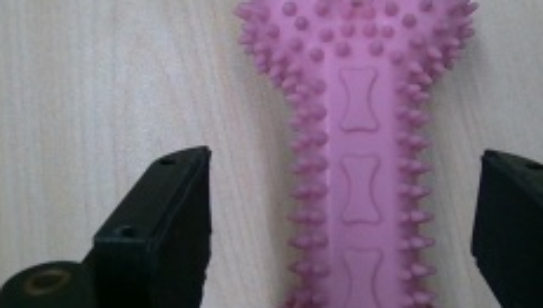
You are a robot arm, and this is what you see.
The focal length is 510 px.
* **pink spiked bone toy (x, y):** 358,217
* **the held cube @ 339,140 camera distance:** not in the image
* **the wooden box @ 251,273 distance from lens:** no wooden box in this image
